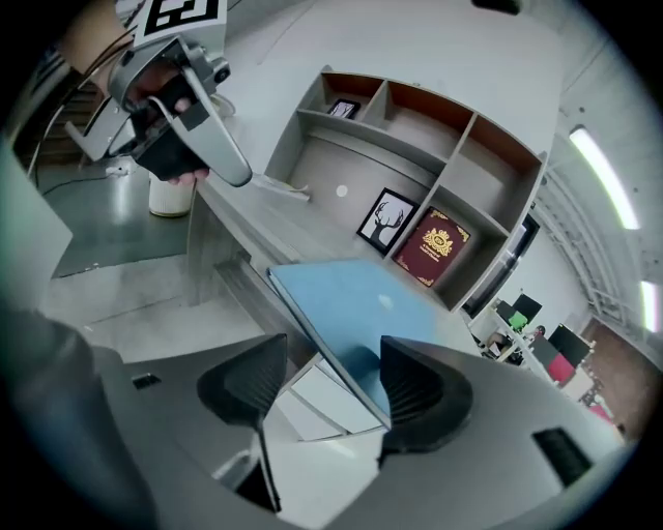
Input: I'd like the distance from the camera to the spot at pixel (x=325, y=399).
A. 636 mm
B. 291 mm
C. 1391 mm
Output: B. 291 mm
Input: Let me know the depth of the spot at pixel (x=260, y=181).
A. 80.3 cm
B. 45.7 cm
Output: B. 45.7 cm
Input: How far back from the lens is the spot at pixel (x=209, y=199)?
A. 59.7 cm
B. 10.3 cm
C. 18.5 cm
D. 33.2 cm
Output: D. 33.2 cm
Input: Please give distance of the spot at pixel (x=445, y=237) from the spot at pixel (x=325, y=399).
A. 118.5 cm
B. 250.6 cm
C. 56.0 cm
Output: C. 56.0 cm
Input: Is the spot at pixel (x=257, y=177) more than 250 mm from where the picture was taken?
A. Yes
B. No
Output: A. Yes
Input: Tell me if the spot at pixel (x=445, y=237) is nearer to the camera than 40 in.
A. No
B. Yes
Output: B. Yes
